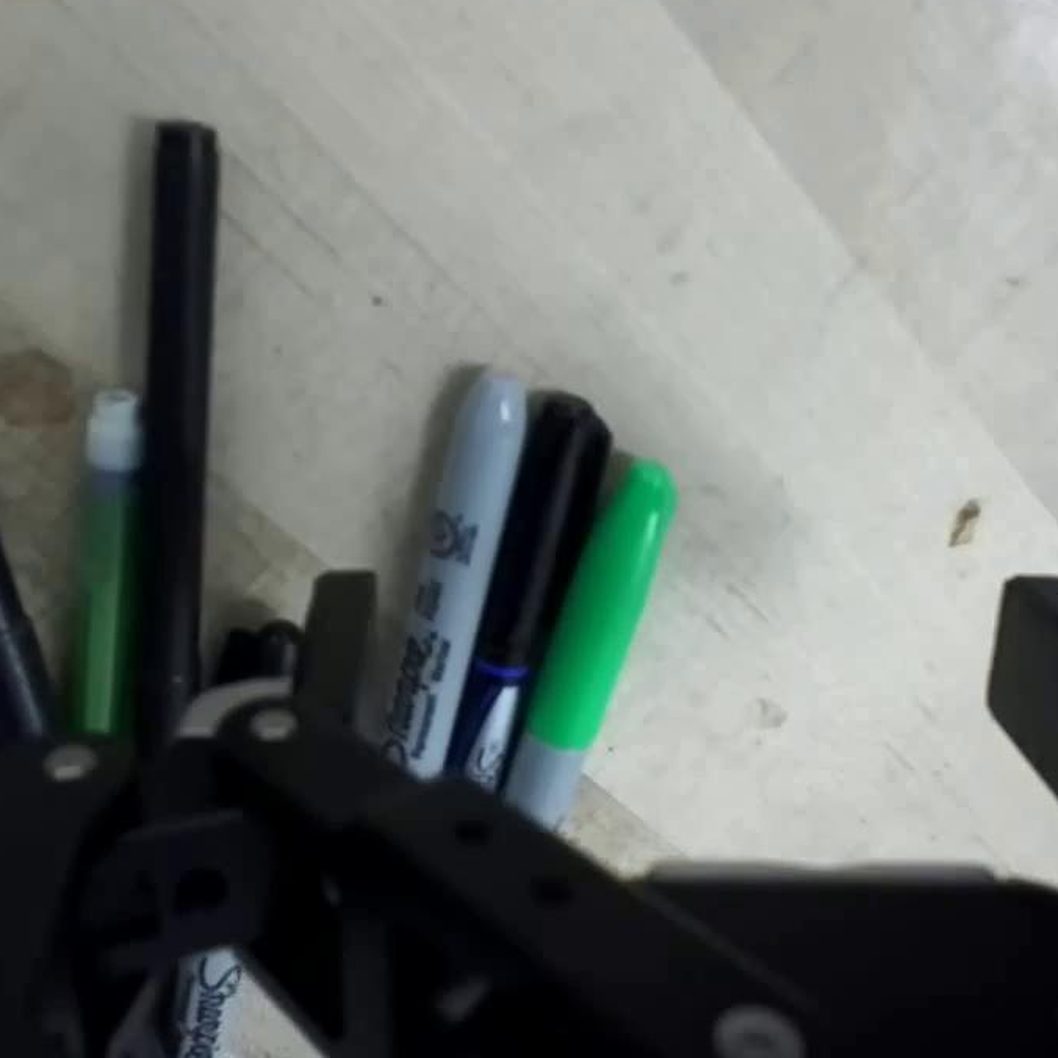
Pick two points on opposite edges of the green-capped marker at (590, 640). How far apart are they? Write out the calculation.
Actual size ~ 1.2 cm
Edge pixels: (557, 629), (627, 654)
Apparent size = sqrt((627 - 557)**2 + (654 - 629)**2) = 74 px
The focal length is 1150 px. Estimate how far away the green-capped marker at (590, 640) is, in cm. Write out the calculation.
Depth = focal length * actual size / apparent size = 1150 * 1.2 / 74 = 18.6 cm
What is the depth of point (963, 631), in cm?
20.9
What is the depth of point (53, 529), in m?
0.173
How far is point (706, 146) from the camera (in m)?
0.163
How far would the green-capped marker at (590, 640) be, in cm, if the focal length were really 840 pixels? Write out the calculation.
Depth = focal length * actual size / apparent size = 840 * 1.2 / 74 = 13.6 cm
